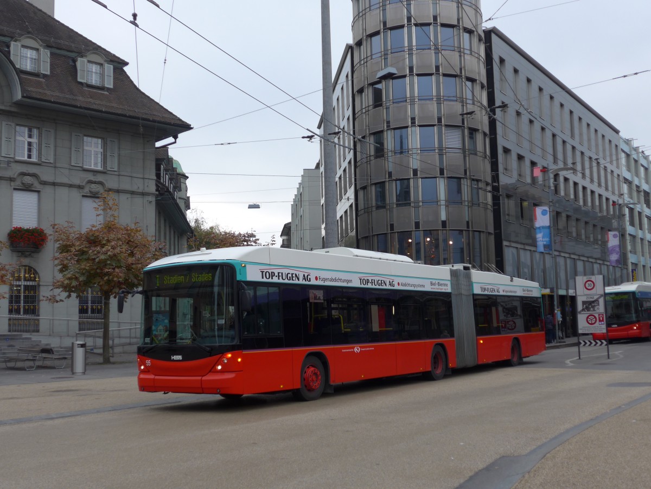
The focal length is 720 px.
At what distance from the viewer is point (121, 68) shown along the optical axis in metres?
33.8

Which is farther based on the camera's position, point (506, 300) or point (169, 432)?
point (506, 300)

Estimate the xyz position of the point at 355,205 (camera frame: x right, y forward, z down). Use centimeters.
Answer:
(191, 4638, -251)

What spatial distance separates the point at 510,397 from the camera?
43.8 ft

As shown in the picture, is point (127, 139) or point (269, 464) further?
point (127, 139)

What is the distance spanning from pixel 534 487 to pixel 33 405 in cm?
1041

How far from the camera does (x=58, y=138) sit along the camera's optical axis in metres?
30.7

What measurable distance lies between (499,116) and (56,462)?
43.2 m

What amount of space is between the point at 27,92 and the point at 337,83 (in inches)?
1116

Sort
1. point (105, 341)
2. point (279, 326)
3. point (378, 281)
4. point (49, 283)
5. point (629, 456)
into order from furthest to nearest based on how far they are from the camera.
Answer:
1. point (49, 283)
2. point (105, 341)
3. point (378, 281)
4. point (279, 326)
5. point (629, 456)

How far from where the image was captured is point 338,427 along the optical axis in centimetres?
1005

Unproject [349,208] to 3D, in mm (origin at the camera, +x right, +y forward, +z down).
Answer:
(1648, 50125, -2519)

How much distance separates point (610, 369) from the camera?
19.7 m

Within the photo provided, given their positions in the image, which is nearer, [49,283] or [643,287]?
[49,283]

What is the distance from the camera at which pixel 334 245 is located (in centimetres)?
2008

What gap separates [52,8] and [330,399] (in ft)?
104

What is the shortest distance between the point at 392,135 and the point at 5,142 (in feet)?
71.7

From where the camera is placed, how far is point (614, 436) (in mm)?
8570

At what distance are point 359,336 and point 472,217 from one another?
28.2m

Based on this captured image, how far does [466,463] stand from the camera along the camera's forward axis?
7.44 m

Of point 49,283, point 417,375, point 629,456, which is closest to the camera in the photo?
point 629,456

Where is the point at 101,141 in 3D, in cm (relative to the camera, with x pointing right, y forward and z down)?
(-998, 3200, -458)

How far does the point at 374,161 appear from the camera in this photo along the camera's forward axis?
43500mm
